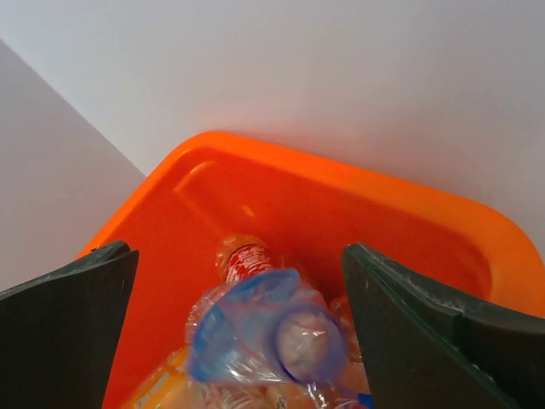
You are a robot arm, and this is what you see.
> Is the bin at 233,185 beyond where the jaws end up after a 0.084 metres advance along their pointing direction? Write 1 for yes and 0 for no.
1
> sideways offset the bin at 233,185 vs gripper
[metres] Just the number. Use signs: + is left.
0.008
> How far must the jaws travel forward to reach the level of the label at 251,260 in metres? Just the number.
0.099
